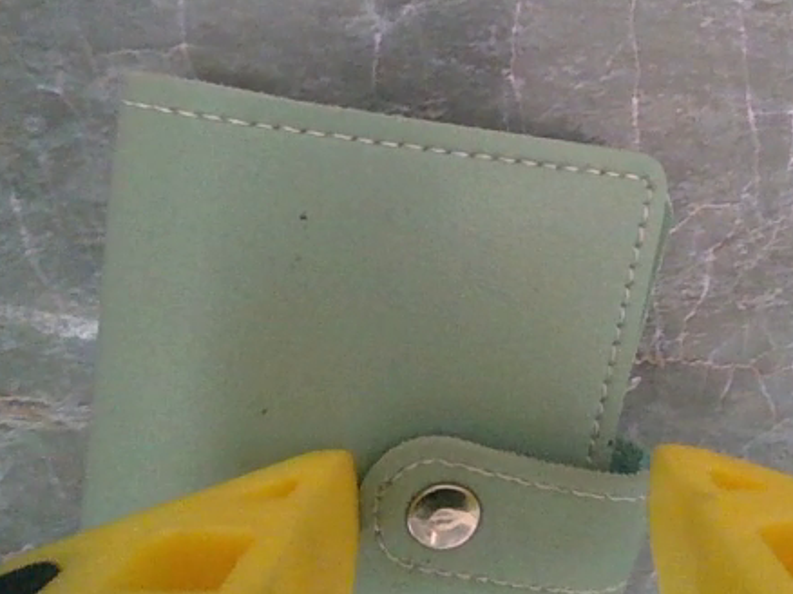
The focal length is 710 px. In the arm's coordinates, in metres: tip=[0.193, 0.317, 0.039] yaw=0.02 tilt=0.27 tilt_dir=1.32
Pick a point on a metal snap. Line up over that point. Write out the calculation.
Metal snap: at (442, 515)
Going straight down, the gripper lands at: (500, 477)
Gap right in the image ~ -0.008 m
Gap up in the image ~ -0.002 m
Image right, in the arm's axes = (cos(yaw), sin(yaw)) = (cos(0.02), sin(0.02)) = (1.000, 0.020)
Image up, in the arm's axes = (-sin(yaw), cos(yaw)) = (-0.020, 1.000)
Move = gap right * image right + gap up * image up = -0.008 * (1.000, 0.020) + (-0.002) * (-0.020, 1.000) = (-0.008, -0.002) m
Target = tip + move = (0.193, 0.317) + (-0.008, -0.002) = (0.185, 0.315) m
Length of the move = sqrt((-0.008)**2 + (-0.002)**2) = 0.008 m
Already lined up (within 0.02 m)? 0.008 < 0.02, so yes
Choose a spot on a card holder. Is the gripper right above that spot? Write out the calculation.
Card holder: at (364, 272)
Going straight down, the gripper lands at: (500, 477)
Gap right in the image ~ -0.016 m
Gap up in the image ~ 0.029 m
Image right, in the arm's axes = (cos(yaw), sin(yaw)) = (cos(0.02), sin(0.02)) = (1.000, 0.020)
Image up, in the arm's axes = (-sin(yaw), cos(yaw)) = (-0.020, 1.000)
Move = gap right * image right + gap up * image up = -0.016 * (1.000, 0.020) + 0.029 * (-0.020, 1.000) = (-0.017, 0.029) m
Target = tip + move = (0.193, 0.317) + (-0.017, 0.029) = (0.176, 0.346) m
Length of the move = sqrt((-0.017)**2 + 0.029**2) = 0.034 m
Lined up (within 0.02 m)? 0.034 >= 0.02, so no
